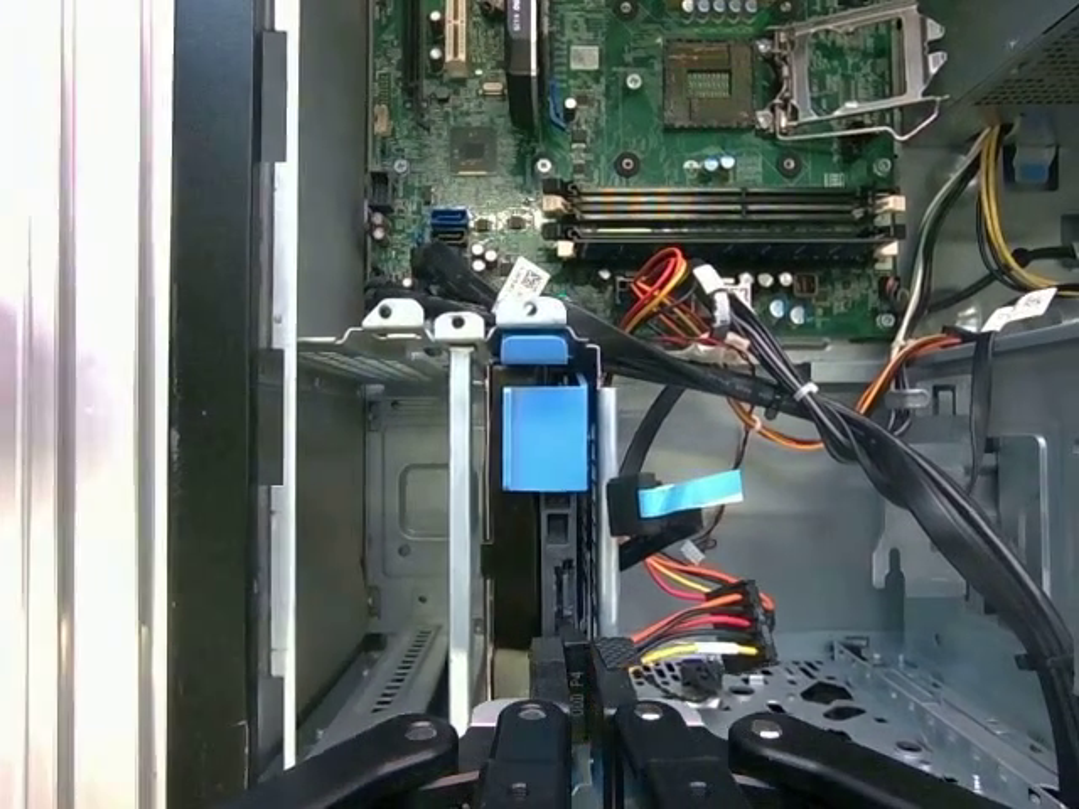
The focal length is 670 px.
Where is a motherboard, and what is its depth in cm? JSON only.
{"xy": [575, 135], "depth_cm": 30.8}
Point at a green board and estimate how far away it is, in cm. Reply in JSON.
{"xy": [601, 49], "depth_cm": 31.2}
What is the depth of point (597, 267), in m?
0.304
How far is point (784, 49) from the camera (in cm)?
30.7
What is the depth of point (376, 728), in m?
0.108
